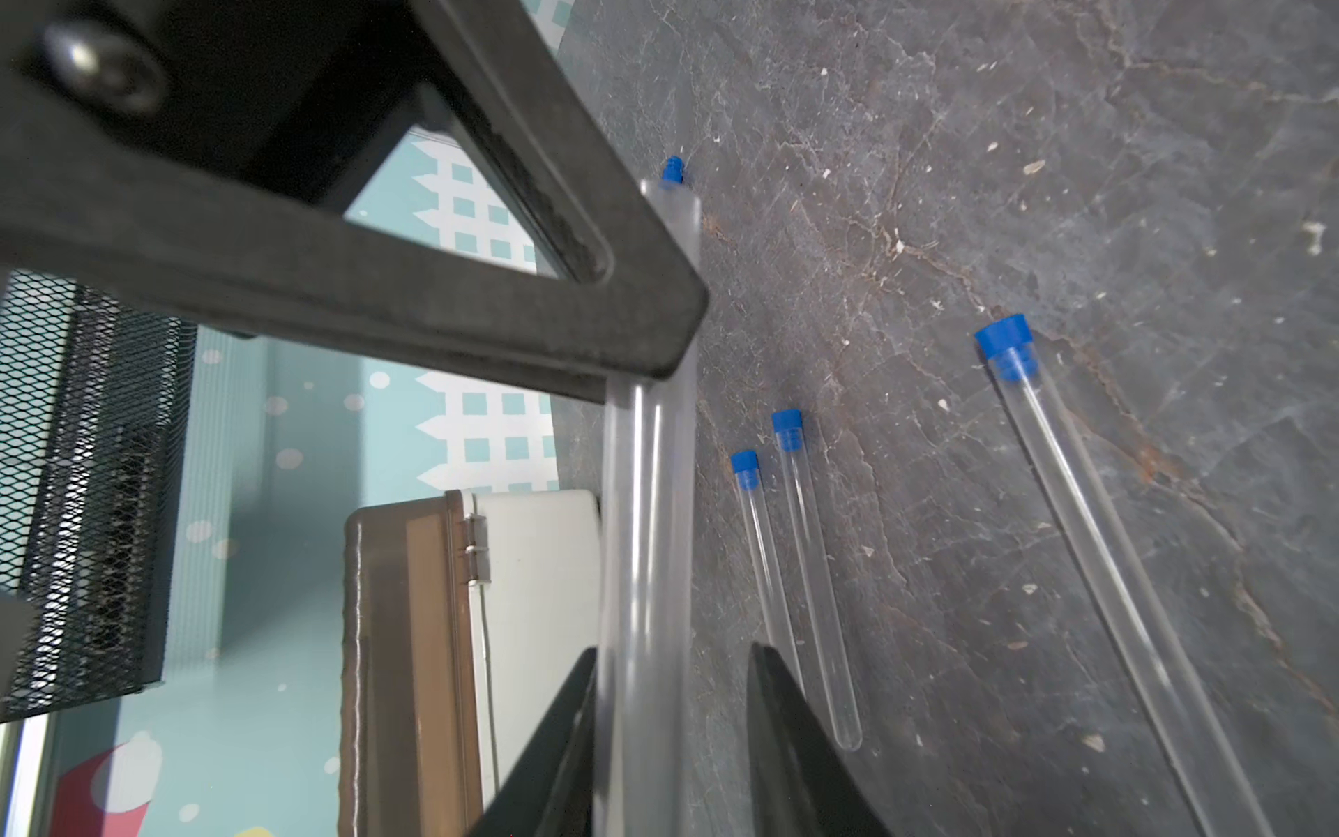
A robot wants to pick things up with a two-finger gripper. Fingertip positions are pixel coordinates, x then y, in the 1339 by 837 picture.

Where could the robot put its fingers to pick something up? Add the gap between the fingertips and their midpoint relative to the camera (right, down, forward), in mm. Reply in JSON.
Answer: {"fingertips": [[772, 398], [824, 495]], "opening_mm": 62, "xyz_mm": [67, 20, 264]}

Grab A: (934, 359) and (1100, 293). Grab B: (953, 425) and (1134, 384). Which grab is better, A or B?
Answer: A

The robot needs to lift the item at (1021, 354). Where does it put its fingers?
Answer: [[937, 369], [1110, 333]]

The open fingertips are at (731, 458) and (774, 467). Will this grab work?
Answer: Yes

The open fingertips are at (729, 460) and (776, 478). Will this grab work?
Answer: Yes

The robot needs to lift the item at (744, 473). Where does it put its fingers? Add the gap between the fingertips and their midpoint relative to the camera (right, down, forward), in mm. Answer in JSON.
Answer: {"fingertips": [[726, 467], [780, 477]], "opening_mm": 49, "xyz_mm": [46, 39, 294]}

